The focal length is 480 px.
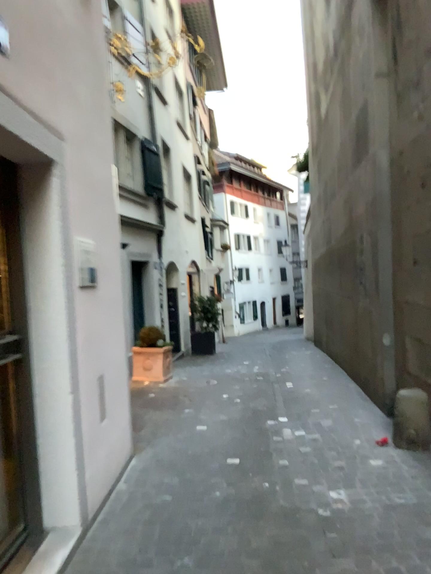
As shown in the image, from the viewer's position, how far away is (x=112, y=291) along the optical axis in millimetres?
3734

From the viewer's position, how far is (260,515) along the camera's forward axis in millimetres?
2885

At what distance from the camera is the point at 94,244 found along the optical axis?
323cm

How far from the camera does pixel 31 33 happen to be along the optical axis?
93.0 inches

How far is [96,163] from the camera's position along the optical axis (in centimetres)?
344

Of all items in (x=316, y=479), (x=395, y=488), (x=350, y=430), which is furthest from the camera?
(x=350, y=430)

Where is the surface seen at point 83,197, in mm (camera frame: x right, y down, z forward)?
(-838, -532, 3051)

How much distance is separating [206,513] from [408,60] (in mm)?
4085

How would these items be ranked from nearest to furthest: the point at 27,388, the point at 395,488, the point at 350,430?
the point at 27,388 → the point at 395,488 → the point at 350,430

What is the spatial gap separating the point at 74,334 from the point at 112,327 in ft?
3.15

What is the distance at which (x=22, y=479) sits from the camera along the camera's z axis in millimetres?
2625

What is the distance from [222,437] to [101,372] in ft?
5.36

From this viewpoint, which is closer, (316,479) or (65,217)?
(65,217)

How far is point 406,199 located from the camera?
14.5ft

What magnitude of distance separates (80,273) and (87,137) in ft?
3.27

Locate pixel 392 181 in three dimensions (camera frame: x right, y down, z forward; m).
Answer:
(1.79, -1.00, 4.81)

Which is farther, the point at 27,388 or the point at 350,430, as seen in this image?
the point at 350,430

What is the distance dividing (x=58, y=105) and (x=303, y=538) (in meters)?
2.76

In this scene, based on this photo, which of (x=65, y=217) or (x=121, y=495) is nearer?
(x=65, y=217)

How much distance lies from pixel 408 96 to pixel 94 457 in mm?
3950

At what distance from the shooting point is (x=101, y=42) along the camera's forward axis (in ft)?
12.9

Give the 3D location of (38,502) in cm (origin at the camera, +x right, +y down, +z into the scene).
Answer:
(-97, 122, 264)

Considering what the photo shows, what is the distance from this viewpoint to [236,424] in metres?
4.89
